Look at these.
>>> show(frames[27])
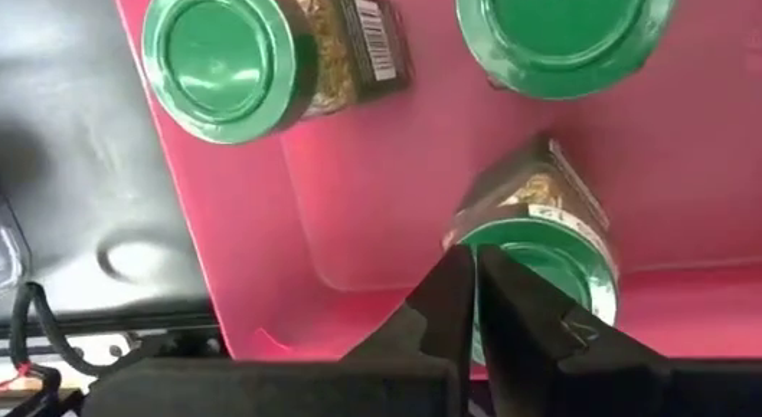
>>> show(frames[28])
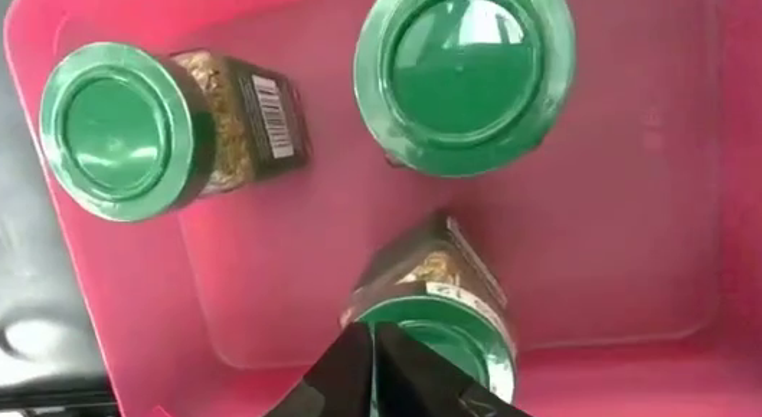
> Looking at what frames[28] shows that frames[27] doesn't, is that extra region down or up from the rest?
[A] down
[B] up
[B] up
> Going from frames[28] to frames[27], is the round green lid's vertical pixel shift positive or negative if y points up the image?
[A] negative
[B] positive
[B] positive
